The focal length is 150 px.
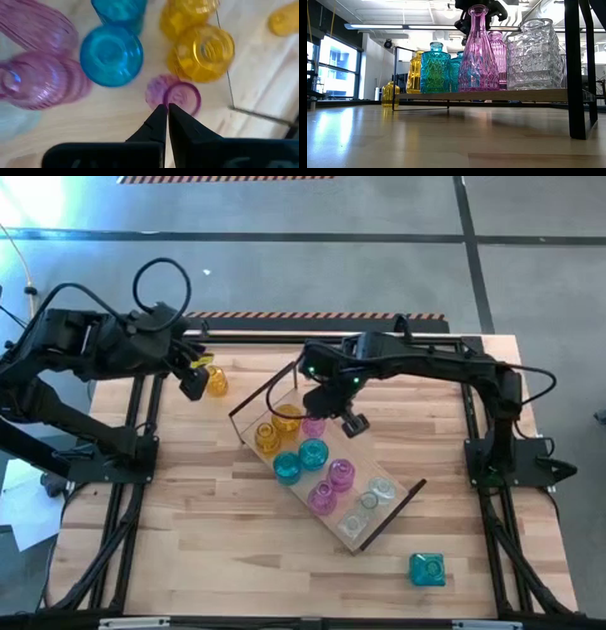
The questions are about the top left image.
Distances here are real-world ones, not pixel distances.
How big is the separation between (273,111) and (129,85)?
316 millimetres

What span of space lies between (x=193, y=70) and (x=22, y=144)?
27.3 cm

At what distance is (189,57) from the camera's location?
0.164 m

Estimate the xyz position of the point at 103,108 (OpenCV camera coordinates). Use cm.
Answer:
(-7.8, 3.9, 24.1)

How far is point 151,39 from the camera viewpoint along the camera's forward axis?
24.9 cm

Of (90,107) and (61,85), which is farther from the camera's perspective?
(90,107)

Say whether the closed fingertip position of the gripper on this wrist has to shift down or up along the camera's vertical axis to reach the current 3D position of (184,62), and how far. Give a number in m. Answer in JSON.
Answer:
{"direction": "up", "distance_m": 0.043}

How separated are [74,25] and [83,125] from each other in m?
0.157

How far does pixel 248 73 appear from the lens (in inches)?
12.54

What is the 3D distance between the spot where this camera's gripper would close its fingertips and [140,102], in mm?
143

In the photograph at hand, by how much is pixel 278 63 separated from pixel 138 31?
314 millimetres

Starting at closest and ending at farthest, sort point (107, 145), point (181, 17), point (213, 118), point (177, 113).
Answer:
1. point (107, 145)
2. point (177, 113)
3. point (181, 17)
4. point (213, 118)

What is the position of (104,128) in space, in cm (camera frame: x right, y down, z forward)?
(-7.6, 7.1, 24.2)

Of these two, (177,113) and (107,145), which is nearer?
(107,145)

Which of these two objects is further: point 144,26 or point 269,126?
point 269,126

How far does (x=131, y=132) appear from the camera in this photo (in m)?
0.248

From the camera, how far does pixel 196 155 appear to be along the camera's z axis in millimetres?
53

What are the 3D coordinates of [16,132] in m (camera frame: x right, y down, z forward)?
(-0.197, 0.071, 0.217)

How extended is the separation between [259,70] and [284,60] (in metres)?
0.065

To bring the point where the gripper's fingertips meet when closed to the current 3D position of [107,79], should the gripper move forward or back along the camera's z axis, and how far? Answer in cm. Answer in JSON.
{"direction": "forward", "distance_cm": 5.3}

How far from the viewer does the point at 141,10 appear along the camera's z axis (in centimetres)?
16.9

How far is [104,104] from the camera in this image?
24.1cm

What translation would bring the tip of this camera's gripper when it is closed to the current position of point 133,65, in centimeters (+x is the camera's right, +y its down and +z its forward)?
(-3.1, -3.8, 5.6)

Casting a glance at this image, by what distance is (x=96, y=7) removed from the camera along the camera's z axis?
155 mm

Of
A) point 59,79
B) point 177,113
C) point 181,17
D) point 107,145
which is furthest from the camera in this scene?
point 181,17

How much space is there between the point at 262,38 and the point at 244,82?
0.105 metres

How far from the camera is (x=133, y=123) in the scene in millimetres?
247
